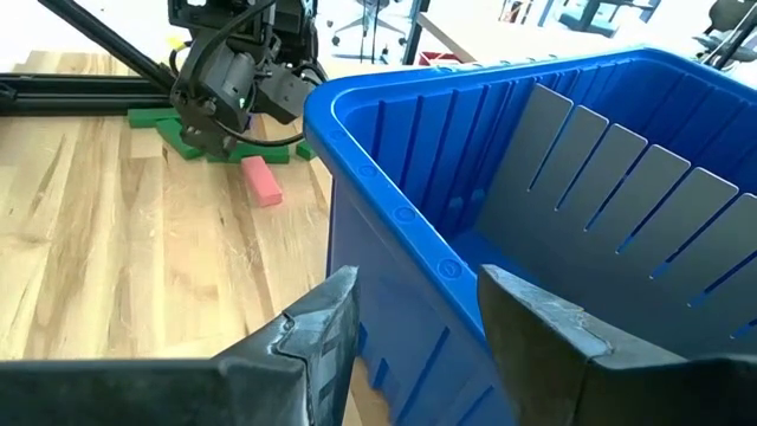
Question: If I tell a helper to swap the grey divider at column 558, row 228 with the pink block at column 258, row 175, in which direction would they carry the pink block at column 258, row 175 across the image, right or left?
Answer: Right

Question: Which side of the pink block at column 258, row 175 needs a block so the grey divider at column 558, row 228 can't slide sideways into it, left or right, from the camera's view?
Answer: Right

